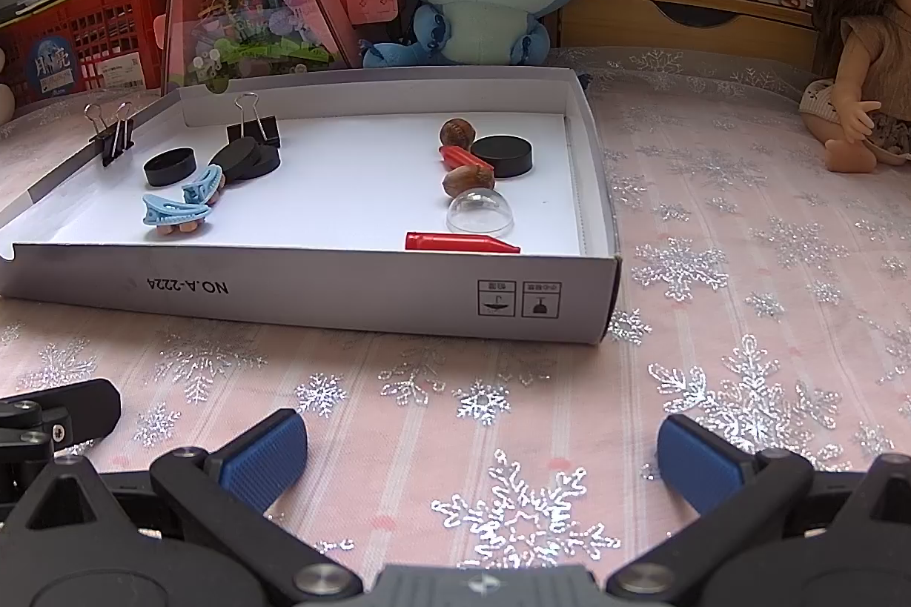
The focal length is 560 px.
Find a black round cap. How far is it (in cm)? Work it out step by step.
Location: (511, 155)
Endpoints: (476, 156), (531, 156)
Span in the image = 531 - 476 = 55 px
True span ≈ 2.9 cm
Depth = focal length · true span / span in the image = 560 · 2.9 / 55 = 29.5 cm
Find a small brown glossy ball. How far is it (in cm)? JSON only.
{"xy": [457, 131], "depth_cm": 30.3}
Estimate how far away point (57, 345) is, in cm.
18.1
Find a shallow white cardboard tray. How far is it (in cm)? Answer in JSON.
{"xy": [104, 259], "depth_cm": 17.8}
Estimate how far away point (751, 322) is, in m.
0.196
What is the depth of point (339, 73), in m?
0.356
